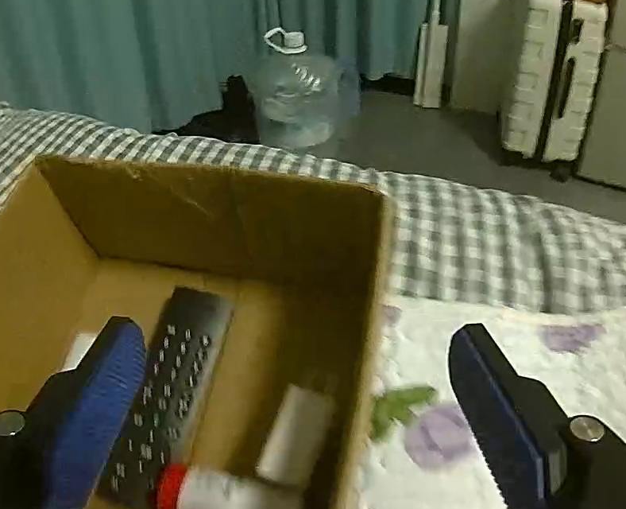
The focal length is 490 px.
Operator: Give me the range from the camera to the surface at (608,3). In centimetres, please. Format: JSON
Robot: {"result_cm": 117.2}
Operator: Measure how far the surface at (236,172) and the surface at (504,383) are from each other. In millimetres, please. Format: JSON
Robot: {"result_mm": 194}
